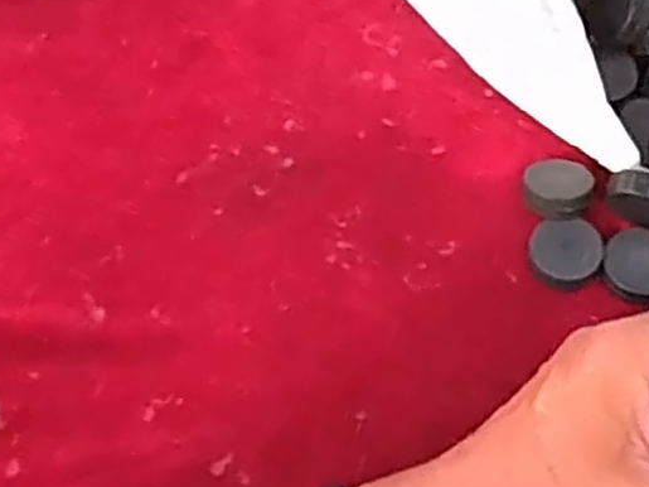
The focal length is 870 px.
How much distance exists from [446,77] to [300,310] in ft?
0.483

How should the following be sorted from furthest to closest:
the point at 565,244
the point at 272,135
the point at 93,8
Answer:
the point at 93,8, the point at 272,135, the point at 565,244

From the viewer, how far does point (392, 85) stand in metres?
0.457

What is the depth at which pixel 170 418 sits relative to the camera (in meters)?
0.394

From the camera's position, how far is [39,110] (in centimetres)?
46.1

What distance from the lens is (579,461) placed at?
0.291 meters

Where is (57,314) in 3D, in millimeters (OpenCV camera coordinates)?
(-122, 31, 418)

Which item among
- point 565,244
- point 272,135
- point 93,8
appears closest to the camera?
point 565,244

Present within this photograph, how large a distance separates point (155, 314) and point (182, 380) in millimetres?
34

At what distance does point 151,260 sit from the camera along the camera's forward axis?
42.6cm

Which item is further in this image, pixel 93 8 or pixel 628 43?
pixel 93 8

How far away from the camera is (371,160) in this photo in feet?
1.433

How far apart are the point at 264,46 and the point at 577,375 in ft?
0.855

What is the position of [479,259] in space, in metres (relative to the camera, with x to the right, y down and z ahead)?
(0.073, 0.007, 0.407)

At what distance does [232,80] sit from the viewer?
0.466 metres

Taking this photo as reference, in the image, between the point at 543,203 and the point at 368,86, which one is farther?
the point at 368,86

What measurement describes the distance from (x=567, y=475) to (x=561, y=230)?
136 millimetres

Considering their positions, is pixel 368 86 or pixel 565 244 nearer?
pixel 565 244

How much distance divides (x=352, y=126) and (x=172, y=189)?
0.313 ft

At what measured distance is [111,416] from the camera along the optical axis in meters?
0.395

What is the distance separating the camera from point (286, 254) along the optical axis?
0.417 m

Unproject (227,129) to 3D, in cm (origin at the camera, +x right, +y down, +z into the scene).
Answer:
(-4.9, -5.9, 45.0)

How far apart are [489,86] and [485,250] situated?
8.9 cm
